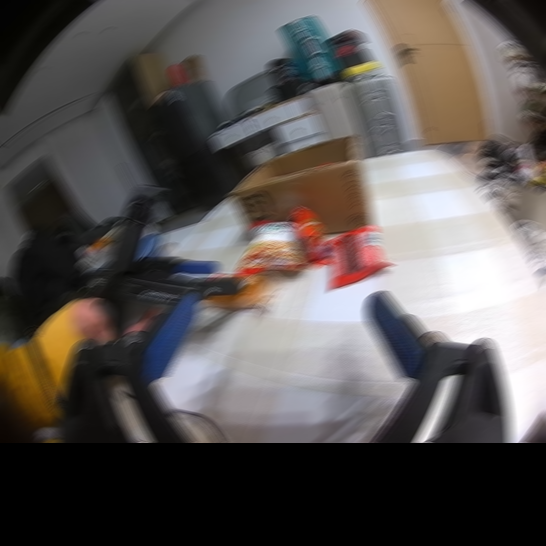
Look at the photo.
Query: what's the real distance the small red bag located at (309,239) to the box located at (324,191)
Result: about 0.07 m
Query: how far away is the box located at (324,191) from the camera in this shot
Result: about 0.26 m
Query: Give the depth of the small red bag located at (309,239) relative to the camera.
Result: about 0.24 m
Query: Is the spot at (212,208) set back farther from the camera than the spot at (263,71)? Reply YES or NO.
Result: YES
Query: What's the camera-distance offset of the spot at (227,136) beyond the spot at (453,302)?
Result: about 1.58 m
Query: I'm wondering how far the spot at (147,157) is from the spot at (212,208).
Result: about 1.24 m
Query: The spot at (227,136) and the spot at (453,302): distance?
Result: about 1.98 m
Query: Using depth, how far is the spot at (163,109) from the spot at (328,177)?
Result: about 2.30 m
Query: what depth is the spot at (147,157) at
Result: about 2.23 m
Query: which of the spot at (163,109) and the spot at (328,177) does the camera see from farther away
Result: the spot at (163,109)
